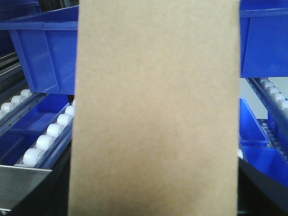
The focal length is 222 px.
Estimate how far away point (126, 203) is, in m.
0.075
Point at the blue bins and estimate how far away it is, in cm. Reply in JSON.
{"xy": [45, 54], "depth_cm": 49.4}
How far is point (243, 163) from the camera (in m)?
0.088
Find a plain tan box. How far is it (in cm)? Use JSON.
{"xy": [155, 108], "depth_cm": 7.4}
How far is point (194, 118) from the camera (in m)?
0.073
